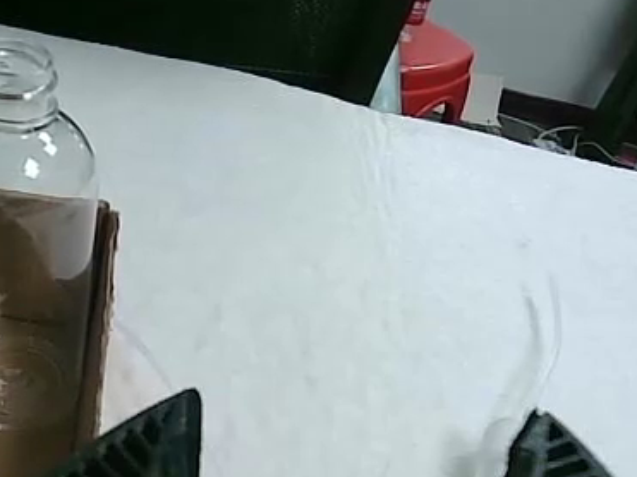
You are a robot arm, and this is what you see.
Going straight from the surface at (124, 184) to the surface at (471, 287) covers 154 mm.
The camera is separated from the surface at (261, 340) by 277 mm.
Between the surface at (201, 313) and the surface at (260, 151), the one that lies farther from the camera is the surface at (260, 151).
